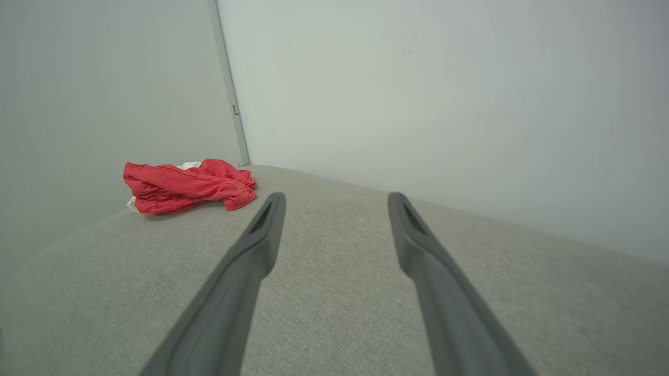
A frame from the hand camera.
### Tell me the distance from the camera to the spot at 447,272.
~2.7 inches

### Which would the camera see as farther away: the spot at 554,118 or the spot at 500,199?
the spot at 500,199

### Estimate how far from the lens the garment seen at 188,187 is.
~16.9 inches

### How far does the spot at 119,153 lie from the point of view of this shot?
~26.8 inches

